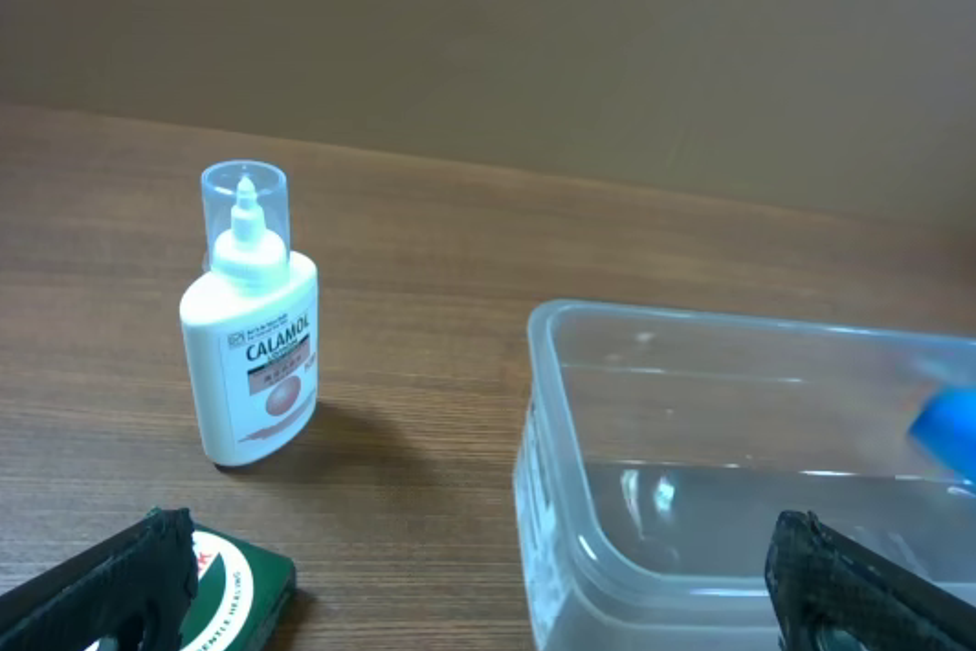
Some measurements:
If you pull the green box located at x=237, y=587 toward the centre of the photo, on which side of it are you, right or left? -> right
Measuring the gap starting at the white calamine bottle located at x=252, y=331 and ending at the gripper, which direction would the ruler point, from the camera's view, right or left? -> right
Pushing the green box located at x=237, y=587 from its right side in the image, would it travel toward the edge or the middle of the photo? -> the edge
